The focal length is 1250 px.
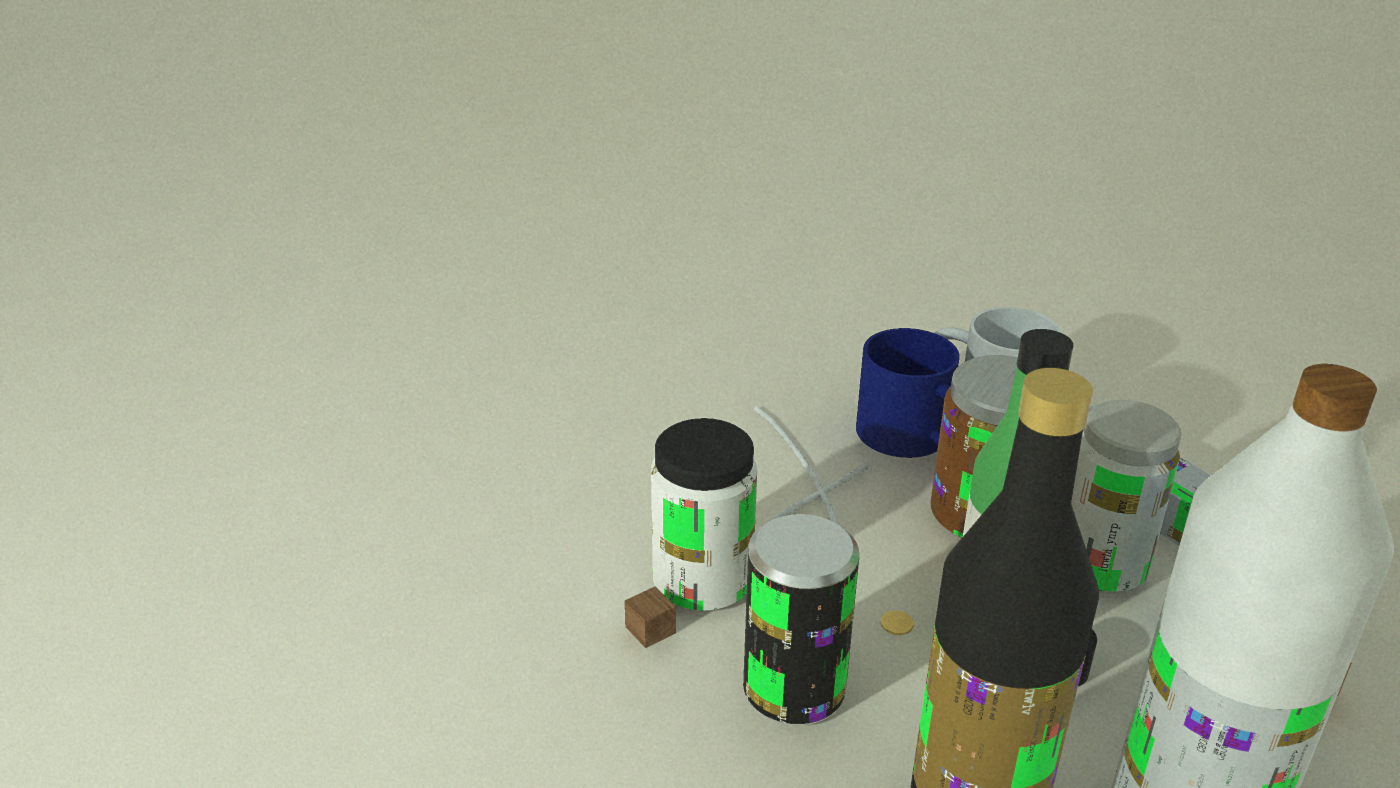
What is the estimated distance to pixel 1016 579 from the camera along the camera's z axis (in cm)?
58.6

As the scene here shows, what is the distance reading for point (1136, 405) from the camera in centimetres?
85.9

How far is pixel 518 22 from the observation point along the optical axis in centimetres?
201.1

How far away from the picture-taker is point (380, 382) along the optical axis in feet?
3.646

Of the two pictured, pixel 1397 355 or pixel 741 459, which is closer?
pixel 741 459

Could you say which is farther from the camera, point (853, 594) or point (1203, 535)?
point (853, 594)

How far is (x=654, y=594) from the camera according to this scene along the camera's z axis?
846 mm

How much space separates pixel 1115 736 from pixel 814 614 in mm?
216

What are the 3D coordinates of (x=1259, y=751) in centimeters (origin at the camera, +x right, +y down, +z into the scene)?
(27.2, 17.4, 60.8)

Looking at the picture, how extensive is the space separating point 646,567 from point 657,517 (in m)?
0.081

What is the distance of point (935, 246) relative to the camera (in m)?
1.346

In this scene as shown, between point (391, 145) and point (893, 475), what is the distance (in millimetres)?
875

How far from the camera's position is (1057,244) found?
1.352 meters

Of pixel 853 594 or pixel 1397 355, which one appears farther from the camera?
pixel 1397 355

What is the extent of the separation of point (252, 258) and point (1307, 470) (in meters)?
1.075

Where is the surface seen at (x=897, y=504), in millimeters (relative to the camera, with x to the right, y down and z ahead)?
(153, 86, 970)

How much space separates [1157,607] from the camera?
0.875m
